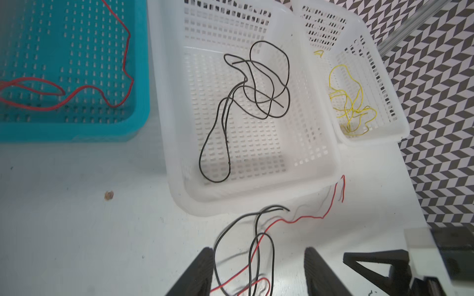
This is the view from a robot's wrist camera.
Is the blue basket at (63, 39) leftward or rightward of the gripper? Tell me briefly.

The blue basket at (63, 39)? left.

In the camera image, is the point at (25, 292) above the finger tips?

No.

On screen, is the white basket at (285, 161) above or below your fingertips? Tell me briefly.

In the picture, the white basket at (285, 161) is above the fingertips.

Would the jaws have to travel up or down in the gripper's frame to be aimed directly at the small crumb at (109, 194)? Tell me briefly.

It's down.

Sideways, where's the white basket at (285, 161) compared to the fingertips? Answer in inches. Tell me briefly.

Estimate: 3.0 inches right.

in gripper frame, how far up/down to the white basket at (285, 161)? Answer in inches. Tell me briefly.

You'd move 3.4 inches down.

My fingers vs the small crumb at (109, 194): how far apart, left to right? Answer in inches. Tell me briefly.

Something like 8.1 inches left.

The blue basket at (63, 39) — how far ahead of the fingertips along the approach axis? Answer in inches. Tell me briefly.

Looks like 10.4 inches.

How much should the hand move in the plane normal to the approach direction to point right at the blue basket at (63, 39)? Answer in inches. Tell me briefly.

You'd move 11.9 inches left and 5.1 inches up.

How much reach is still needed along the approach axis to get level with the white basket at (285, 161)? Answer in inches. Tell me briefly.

The white basket at (285, 161): 10.8 inches.

